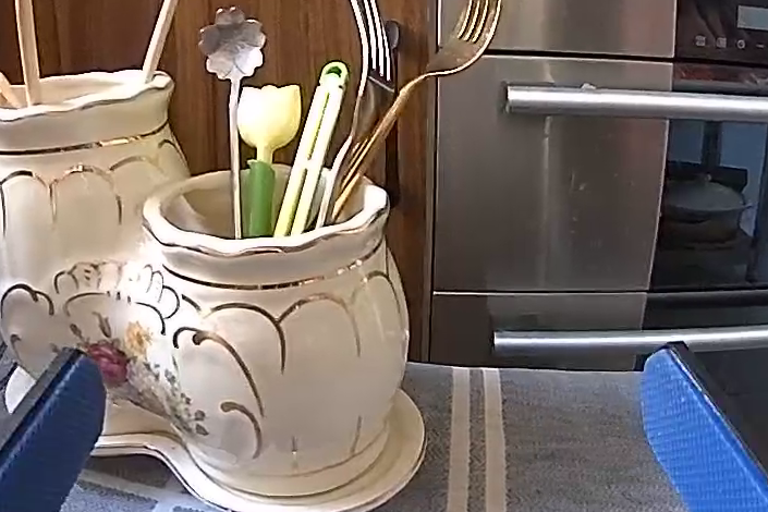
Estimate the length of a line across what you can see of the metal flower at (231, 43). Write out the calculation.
Physical size ≈ 3.0 cm
Endpoints: (229, 79), (234, 6)
Size in pixels = √((234 − 229)² + (79 − 6)²) = 73 px
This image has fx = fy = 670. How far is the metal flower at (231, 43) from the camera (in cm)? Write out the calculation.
Depth = focal length × physical size / size in pixels = 670 × 3.0 / 73 = 27.5 cm
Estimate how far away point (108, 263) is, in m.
0.213
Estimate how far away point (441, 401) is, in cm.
29.6
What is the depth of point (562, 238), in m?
0.567
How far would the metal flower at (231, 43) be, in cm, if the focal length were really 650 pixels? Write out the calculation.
Depth = focal length × physical size / size in pixels = 650 × 3.0 / 73 = 26.7 cm
